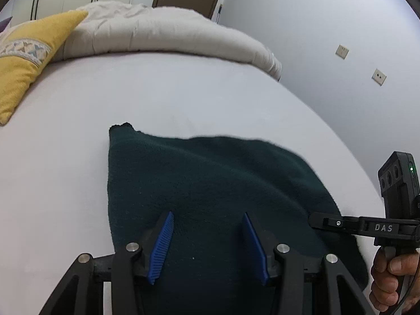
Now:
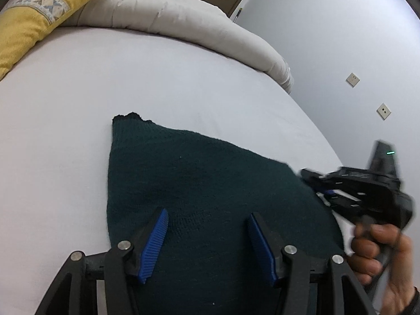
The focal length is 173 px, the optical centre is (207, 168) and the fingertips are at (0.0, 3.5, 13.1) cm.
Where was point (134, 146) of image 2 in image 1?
[130, 153]
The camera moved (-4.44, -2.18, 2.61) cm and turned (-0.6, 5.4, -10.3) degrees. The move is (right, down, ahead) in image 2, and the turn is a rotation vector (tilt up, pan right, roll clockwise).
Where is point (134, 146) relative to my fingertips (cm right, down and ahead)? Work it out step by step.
Match in image 1: (130, 153)
Lens distortion: too large to triangulate
Estimated depth ≈ 14.4 cm
Right of the camera ≈ -6.5 cm
Down from the camera ≈ -2.0 cm
From the fingertips = (right, down, depth) − fingertips = (-6.5, -2.0, 14.4) − (0.0, 3.5, 13.1) = (-6.5, -5.5, 1.3) cm
Would the fingertips close on that exact spot? no
